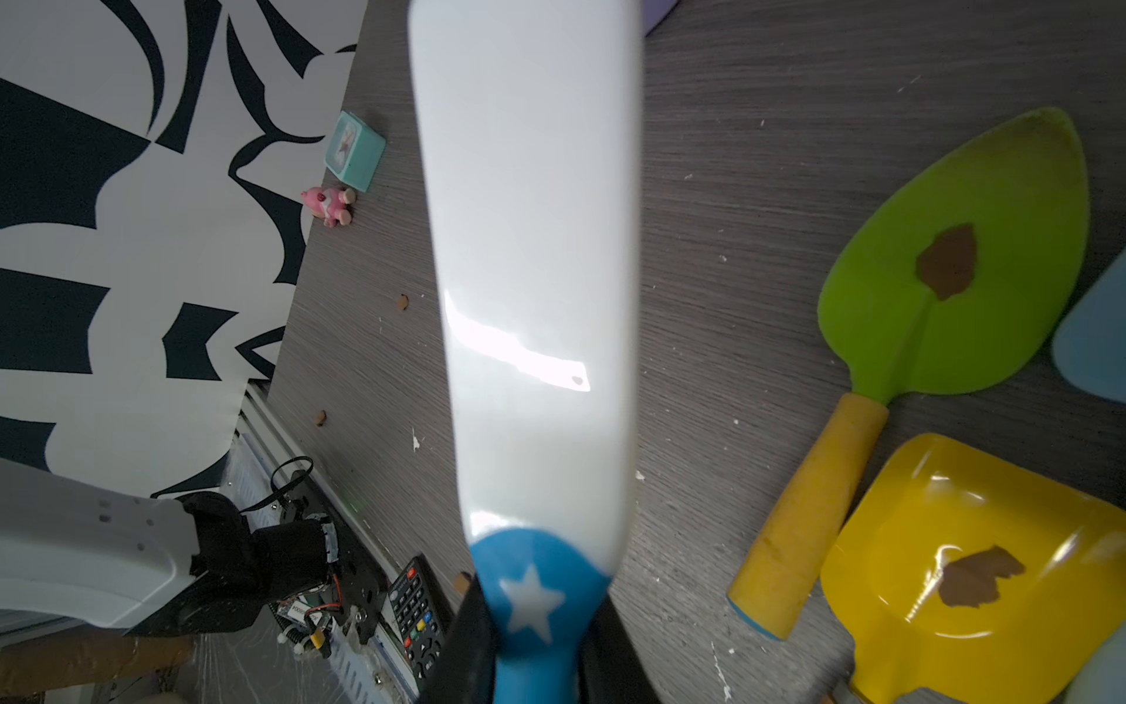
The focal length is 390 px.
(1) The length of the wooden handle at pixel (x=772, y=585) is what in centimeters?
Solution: It comes to about 10.1 centimeters.
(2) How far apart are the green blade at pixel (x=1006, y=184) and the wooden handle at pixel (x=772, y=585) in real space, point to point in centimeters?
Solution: 17.0 centimeters or so.
